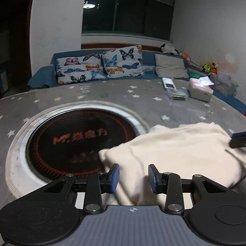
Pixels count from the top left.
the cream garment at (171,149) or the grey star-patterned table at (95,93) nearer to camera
The cream garment.
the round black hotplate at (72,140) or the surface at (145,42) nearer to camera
The round black hotplate at (72,140).
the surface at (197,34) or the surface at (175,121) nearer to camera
The surface at (175,121).
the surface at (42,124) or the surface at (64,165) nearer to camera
The surface at (64,165).
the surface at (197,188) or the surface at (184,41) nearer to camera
The surface at (197,188).
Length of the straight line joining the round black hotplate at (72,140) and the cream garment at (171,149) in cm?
About 16.9 cm.
